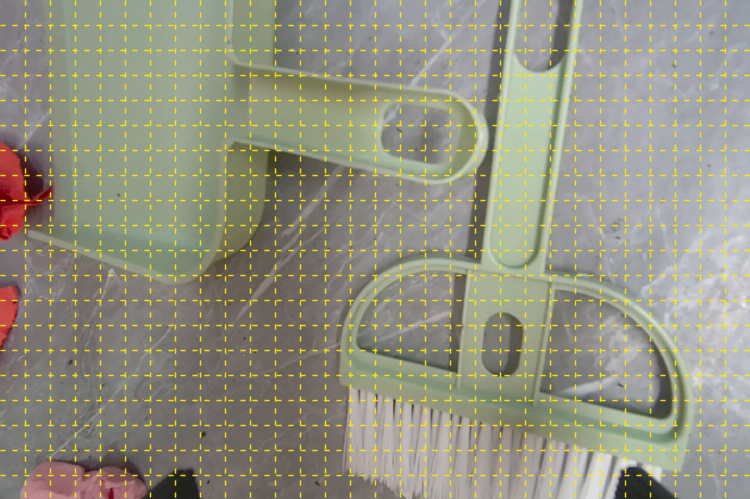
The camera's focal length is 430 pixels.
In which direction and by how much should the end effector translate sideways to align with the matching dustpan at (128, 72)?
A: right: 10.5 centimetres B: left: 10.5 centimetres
B
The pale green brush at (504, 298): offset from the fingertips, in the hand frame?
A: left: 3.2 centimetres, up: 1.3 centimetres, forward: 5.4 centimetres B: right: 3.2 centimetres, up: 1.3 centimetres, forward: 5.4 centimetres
B
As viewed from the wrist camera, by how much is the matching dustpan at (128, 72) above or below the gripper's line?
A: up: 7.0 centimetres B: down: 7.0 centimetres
A
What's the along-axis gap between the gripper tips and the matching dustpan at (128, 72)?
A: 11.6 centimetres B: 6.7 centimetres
A
